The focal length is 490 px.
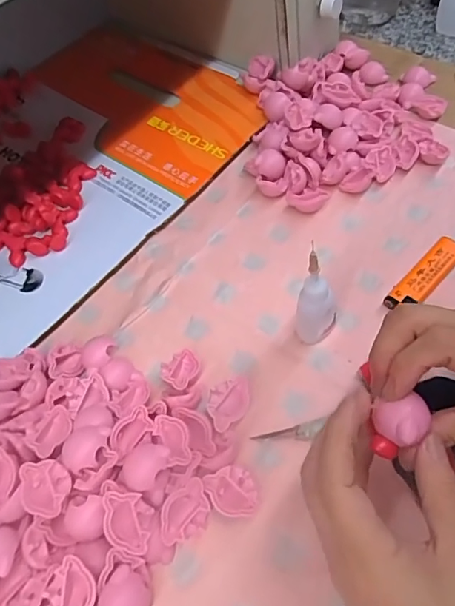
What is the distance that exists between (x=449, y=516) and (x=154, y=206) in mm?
332

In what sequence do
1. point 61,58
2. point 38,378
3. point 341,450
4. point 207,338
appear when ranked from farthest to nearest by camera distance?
1. point 61,58
2. point 207,338
3. point 38,378
4. point 341,450

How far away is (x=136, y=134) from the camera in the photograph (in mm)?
499

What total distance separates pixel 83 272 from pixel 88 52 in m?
0.301

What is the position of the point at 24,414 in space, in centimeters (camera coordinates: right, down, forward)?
(-13.7, 7.4, 35.5)

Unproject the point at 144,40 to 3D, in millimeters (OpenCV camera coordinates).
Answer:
(-102, -328, 589)

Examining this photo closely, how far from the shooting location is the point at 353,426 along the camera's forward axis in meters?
0.233

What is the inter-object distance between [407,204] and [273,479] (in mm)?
259

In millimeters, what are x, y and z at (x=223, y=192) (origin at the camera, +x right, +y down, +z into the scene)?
(-3, -105, 450)

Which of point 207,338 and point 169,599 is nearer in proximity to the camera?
point 169,599

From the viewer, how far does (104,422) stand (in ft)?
1.108

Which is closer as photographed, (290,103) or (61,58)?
(290,103)

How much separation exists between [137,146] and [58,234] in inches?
4.99

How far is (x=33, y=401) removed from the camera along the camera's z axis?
13.84 inches

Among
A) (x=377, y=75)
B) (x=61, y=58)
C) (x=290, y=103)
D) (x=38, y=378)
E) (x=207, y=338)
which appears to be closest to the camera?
(x=38, y=378)

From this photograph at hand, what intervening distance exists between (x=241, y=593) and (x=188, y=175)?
331 millimetres

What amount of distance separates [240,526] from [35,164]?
36.9cm

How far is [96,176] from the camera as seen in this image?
0.474 m

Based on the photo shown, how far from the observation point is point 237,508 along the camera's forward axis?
1.034ft

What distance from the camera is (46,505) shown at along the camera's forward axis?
0.309m

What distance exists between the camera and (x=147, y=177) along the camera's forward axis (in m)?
0.462

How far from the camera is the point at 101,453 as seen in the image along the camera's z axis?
0.317 metres

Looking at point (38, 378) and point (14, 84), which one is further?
point (14, 84)
